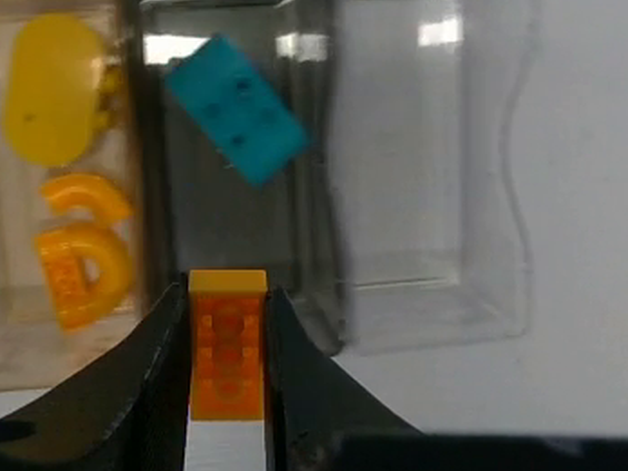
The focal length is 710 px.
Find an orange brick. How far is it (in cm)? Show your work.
Pixel: (227, 354)
Opposite edges: (228, 270), (228, 421)
Size in pixels = 421 - 270 = 151 px
True size ≈ 3.2 cm
Depth = focal length * true size / size in pixels = 710 * 3.2 / 151 = 15.0 cm
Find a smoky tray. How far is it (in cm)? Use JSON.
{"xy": [304, 267], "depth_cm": 35.2}
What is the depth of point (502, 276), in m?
0.365
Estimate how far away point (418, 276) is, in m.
0.361
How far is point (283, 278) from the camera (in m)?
0.352
